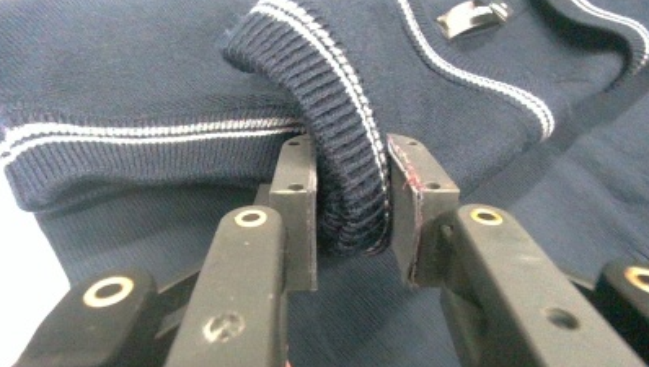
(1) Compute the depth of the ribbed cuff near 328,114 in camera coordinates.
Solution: 99 mm
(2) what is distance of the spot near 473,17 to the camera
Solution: 202 mm
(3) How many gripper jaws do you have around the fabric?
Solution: Two
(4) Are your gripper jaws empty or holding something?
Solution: Holding something
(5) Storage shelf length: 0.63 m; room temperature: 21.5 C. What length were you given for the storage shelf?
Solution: The storage shelf's length was given as 0.63 m.
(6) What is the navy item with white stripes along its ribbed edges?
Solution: A knitted garment
